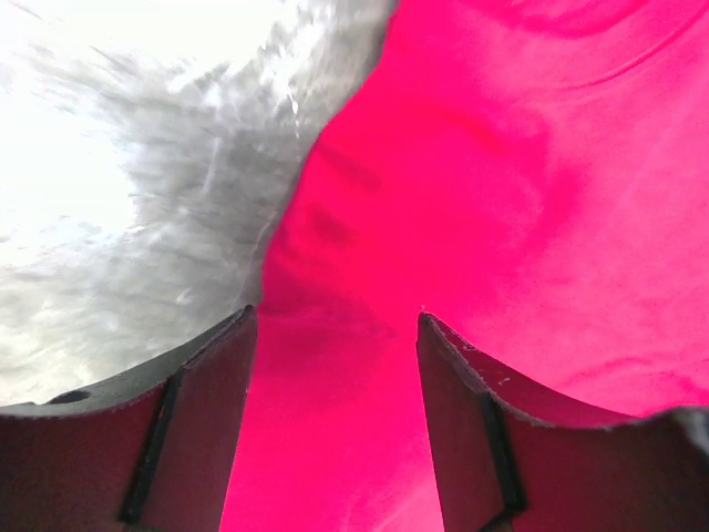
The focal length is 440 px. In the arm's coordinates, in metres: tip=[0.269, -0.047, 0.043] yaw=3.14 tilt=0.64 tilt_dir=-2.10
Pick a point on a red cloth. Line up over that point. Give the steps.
Red cloth: at (505, 185)
Going straight down, the gripper lands at: (315, 292)
Offset right in the image ~ 0.083 m
Offset up in the image ~ 0.039 m
Image right, in the arm's axes = (cos(yaw), sin(yaw)) = (cos(3.14), sin(3.14)) = (-1.000, 0.002)
Image up, in the arm's axes = (-sin(yaw), cos(yaw)) = (-0.002, -1.000)
Move = offset right * image right + offset up * image up = 0.083 * (-1.000, 0.002) + 0.039 * (-0.002, -1.000) = (-0.083, -0.039) m
Target = tip + move = (0.269, -0.047) + (-0.083, -0.039) = (0.186, -0.086) m
Length of the move = sqrt((-0.083)**2 + (-0.039)**2) = 0.092 m
Lined up before moving (within 0.02 m)? 0.092 >= 0.02, so no
